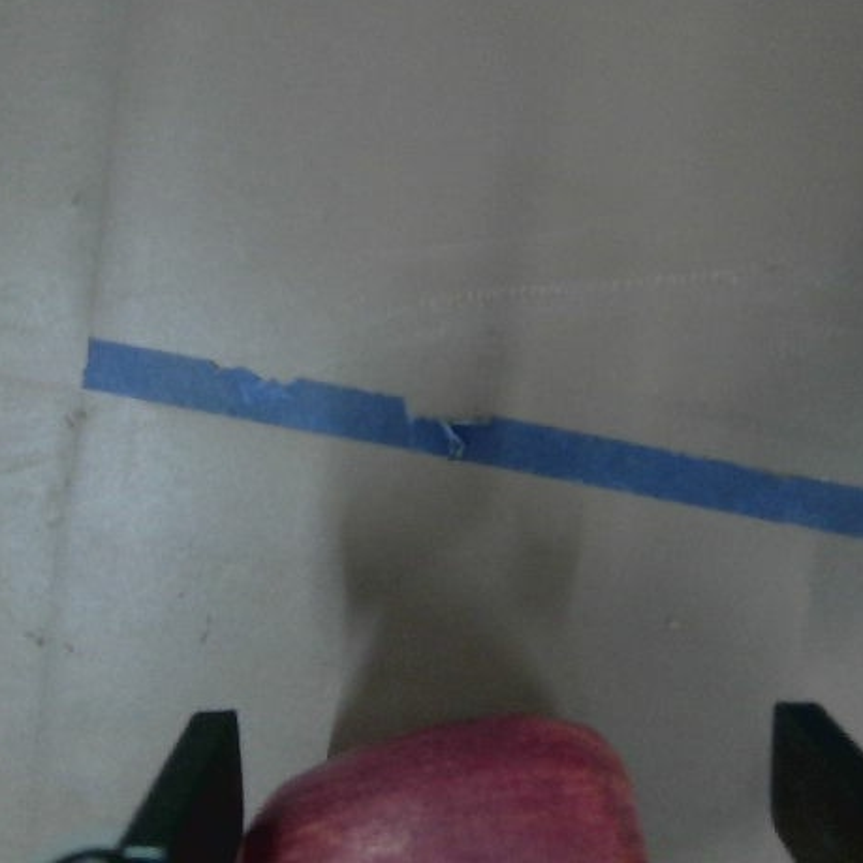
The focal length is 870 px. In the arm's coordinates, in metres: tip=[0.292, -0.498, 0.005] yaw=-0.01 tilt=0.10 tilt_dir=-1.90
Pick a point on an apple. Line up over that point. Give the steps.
Apple: at (504, 788)
Where the gripper would land: (500, 726)
Offset right in the image ≈ 0.000 m
Offset up in the image ≈ 0.002 m
Image right, in the arm's axes = (cos(yaw), sin(yaw)) = (cos(-0.01), sin(-0.01)) = (1.000, -0.010)
Image up, in the arm's axes = (-sin(yaw), cos(yaw)) = (0.010, 1.000)
Move = offset right × image right + offset up × image up = 0.000 × (1.000, -0.010) + 0.002 × (0.010, 1.000) = (0.000, 0.002) m
New position = tip + move = (0.292, -0.498) + (0.000, 0.002) = (0.292, -0.496) m
Length of the move = √(0.000² + 0.002²) = 0.002 m
Lined up already (within 0.02 m)? 0.002 < 0.02, so yes
